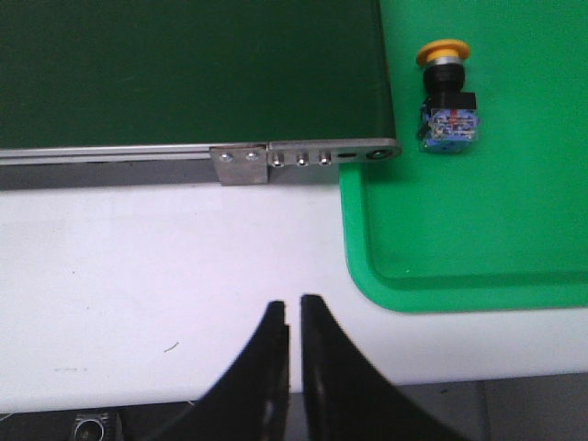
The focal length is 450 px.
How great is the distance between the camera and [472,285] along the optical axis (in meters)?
0.289

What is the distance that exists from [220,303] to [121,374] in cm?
7.3

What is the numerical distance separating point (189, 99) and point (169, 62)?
27 millimetres

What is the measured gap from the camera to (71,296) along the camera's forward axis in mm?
294

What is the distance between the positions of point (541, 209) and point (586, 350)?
98 mm

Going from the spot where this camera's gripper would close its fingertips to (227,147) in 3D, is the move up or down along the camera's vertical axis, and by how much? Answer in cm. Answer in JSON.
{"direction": "up", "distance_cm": 6.8}

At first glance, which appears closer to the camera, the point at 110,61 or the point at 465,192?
the point at 110,61

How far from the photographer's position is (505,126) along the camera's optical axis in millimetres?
343

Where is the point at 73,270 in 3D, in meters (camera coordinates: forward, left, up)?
(0.298, 0.143, -0.040)

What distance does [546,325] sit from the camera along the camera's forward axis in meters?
0.308

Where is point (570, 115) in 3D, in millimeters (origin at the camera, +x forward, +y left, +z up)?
(349, -213, 72)

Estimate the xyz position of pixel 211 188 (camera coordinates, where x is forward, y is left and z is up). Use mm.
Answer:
(320, 56, 15)

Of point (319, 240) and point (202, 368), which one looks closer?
point (202, 368)

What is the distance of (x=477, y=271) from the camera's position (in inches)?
12.35

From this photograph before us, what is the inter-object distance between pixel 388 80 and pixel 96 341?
0.800ft

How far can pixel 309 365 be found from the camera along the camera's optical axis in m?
0.092

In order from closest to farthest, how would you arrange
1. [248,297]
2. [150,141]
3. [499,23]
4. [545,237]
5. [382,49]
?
[150,141], [382,49], [248,297], [545,237], [499,23]

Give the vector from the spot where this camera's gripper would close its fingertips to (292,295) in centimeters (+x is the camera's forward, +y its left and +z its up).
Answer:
(18.8, 0.2, -2.6)

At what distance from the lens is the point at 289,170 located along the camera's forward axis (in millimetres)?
328

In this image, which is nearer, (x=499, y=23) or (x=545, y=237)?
(x=545, y=237)

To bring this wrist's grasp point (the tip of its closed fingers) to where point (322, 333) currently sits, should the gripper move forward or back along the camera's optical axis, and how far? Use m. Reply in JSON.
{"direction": "back", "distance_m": 0.025}

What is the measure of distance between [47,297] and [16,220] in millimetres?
57

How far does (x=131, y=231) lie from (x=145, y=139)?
0.262 ft

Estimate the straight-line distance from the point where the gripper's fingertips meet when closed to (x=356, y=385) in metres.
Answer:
0.043

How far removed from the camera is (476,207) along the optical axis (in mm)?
325

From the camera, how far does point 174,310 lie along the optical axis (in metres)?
0.296

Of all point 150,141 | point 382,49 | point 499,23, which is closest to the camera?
point 150,141
